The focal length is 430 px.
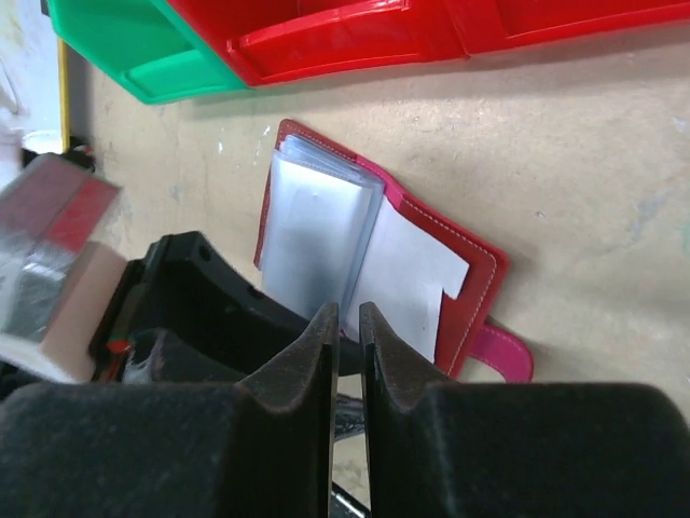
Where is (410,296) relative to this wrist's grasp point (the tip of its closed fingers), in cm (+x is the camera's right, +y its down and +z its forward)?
(2.9, -0.1, 5.5)

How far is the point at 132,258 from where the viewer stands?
459 mm

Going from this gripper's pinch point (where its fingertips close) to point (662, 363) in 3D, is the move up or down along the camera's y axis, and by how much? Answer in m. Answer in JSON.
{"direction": "down", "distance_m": 0.020}

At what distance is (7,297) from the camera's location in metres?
0.120

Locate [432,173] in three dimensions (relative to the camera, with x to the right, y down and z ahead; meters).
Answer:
(0.038, -0.043, 0.197)

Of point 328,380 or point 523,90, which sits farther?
point 523,90

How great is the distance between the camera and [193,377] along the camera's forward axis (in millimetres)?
150

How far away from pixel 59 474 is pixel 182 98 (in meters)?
0.275

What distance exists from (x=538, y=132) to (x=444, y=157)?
0.137 feet

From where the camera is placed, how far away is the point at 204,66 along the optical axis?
218 millimetres

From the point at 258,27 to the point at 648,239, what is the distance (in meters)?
0.193

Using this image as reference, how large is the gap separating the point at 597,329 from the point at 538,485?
160 millimetres

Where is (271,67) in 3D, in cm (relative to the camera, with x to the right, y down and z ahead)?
(-3.8, -9.2, 19.7)

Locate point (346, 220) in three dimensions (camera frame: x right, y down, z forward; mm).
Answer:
(-3, -23, 219)

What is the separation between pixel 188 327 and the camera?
0.185m

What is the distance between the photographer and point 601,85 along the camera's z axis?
0.479 feet

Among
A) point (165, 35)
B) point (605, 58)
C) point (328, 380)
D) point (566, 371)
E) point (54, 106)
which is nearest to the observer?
point (328, 380)

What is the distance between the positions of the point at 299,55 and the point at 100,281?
0.122 m

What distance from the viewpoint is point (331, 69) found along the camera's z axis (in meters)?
0.180

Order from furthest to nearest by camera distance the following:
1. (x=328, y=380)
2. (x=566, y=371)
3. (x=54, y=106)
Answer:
(x=54, y=106) > (x=566, y=371) > (x=328, y=380)

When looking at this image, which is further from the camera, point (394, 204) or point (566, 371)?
point (394, 204)

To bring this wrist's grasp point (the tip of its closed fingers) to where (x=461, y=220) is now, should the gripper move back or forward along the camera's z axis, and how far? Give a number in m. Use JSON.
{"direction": "forward", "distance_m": 0.043}

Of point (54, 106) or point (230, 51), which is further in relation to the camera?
point (54, 106)

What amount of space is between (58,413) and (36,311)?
0.377ft

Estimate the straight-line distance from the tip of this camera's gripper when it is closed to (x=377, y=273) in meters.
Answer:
0.073

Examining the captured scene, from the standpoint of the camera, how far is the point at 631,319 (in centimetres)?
15.7

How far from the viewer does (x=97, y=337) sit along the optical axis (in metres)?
0.152
